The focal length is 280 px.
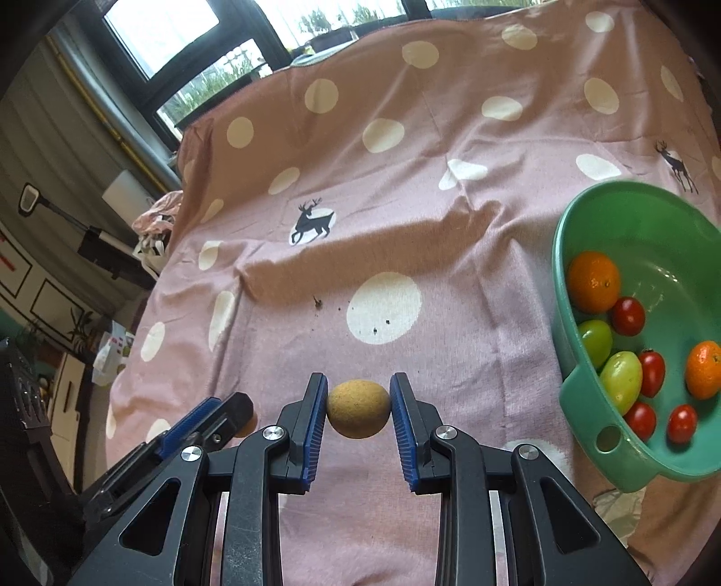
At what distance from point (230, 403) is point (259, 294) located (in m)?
0.176

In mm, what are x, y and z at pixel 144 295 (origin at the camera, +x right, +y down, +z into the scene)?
(-1382, -87, 1394)

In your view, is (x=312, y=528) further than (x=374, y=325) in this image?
No

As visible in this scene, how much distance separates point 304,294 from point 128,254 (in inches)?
50.37

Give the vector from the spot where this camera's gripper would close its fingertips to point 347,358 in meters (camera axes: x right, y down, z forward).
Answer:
(-0.011, 0.004, 0.096)

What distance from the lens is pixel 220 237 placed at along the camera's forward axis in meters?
0.428

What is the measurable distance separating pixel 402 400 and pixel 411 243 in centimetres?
17.1

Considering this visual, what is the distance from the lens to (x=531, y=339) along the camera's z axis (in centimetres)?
14.6

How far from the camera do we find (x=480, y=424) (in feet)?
0.489

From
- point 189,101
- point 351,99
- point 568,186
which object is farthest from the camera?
point 189,101

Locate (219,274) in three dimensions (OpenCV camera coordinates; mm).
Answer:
(-198, -49, 357)

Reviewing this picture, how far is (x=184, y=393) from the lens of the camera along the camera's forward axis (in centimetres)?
27.5

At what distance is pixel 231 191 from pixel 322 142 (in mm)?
226

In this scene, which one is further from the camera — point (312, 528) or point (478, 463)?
point (312, 528)

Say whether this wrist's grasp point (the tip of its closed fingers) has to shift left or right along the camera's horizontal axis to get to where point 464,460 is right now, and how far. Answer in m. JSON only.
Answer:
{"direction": "right", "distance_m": 0.028}

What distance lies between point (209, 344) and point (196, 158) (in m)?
0.450

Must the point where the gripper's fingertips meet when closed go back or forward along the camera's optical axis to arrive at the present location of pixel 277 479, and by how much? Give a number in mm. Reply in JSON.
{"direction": "back", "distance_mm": 65}

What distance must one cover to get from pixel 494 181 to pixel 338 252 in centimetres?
18.1

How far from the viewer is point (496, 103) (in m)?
0.304

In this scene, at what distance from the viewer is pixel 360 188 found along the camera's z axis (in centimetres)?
34.5

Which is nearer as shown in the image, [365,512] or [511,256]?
[365,512]

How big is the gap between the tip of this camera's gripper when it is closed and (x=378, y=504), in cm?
9.5

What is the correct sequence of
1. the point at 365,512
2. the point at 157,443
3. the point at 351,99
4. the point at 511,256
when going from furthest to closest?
the point at 351,99 > the point at 511,256 > the point at 365,512 > the point at 157,443

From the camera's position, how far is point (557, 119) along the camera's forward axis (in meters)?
0.265

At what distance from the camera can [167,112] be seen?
2.670 feet

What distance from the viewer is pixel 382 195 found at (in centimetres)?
31.7

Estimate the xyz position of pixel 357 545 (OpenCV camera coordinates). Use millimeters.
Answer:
(-1, 158, 136)
